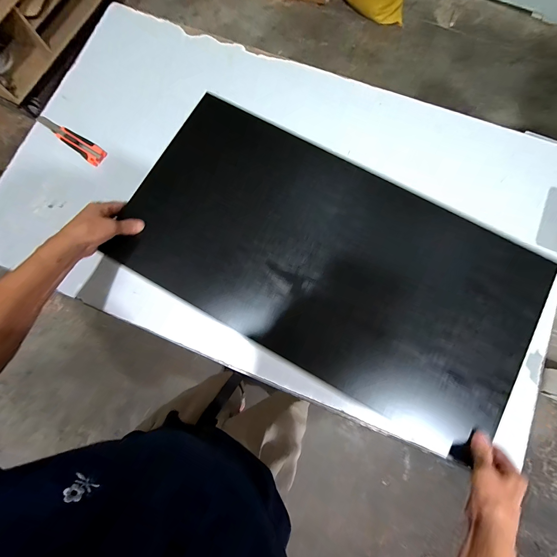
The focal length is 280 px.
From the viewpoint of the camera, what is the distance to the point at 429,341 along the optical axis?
19.17 inches

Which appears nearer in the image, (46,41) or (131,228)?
(131,228)

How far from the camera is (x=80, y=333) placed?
1.558 meters

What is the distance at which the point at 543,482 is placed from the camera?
4.783 feet

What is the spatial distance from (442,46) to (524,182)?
2.100 meters

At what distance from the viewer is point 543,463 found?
145.7 centimetres

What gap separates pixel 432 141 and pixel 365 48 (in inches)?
74.11

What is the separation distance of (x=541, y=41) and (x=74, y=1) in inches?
111.26

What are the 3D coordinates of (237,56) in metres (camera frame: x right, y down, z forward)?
(-0.102, -0.551, 0.688)

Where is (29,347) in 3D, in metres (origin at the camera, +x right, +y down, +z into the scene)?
(-1.365, 0.379, 1.515)

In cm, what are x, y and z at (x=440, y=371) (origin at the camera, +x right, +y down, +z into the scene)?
(27.5, 15.8, 47.0)

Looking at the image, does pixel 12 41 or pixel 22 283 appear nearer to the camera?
pixel 22 283

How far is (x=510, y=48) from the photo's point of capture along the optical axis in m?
1.824

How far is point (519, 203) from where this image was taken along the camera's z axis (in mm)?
612

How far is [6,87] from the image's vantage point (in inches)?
57.96

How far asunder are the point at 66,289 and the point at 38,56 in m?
1.846

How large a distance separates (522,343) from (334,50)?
2.306m

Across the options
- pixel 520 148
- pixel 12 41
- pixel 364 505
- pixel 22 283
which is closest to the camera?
pixel 22 283

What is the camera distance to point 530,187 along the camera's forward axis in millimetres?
605

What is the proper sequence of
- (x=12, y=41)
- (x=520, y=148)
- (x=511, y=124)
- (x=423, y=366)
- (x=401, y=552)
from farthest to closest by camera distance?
(x=511, y=124)
(x=12, y=41)
(x=401, y=552)
(x=520, y=148)
(x=423, y=366)

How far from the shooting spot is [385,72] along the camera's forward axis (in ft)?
5.914

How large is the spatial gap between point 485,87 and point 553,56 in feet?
1.140

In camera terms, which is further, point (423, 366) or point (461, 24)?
point (461, 24)
